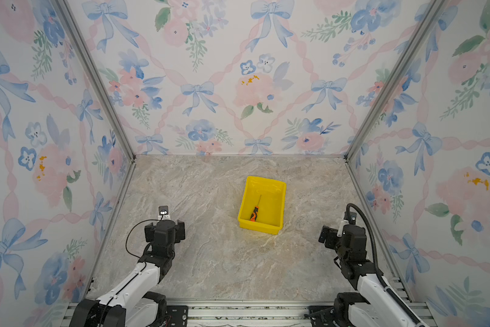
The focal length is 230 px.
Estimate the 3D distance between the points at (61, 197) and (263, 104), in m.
0.858
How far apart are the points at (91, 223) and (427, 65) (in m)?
1.361
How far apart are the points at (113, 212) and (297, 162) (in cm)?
94.1
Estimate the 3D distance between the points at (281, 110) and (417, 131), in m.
0.514
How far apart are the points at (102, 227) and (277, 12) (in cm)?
107.5
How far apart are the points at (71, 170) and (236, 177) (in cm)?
68.2
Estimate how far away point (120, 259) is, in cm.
88.0
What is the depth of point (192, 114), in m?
1.071
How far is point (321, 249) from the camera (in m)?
0.904
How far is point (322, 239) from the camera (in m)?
0.825
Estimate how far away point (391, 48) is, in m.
0.840
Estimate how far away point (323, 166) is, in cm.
117.7
